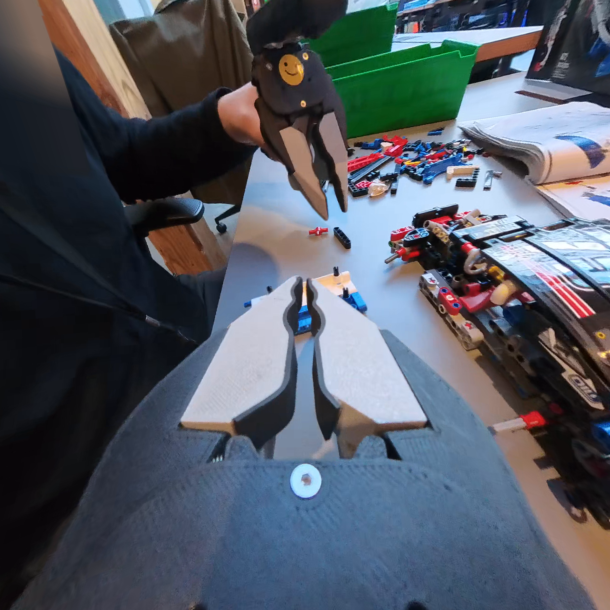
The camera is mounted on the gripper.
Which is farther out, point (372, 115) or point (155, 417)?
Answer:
Point (372, 115)
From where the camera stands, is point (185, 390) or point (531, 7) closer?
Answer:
Point (185, 390)
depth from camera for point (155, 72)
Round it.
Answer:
Approximately 93 cm
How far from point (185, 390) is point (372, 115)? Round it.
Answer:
Approximately 62 cm
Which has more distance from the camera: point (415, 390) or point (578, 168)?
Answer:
Point (578, 168)
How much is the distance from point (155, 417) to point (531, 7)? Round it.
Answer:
Approximately 393 cm
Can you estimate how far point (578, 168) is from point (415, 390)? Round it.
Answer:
Approximately 38 cm
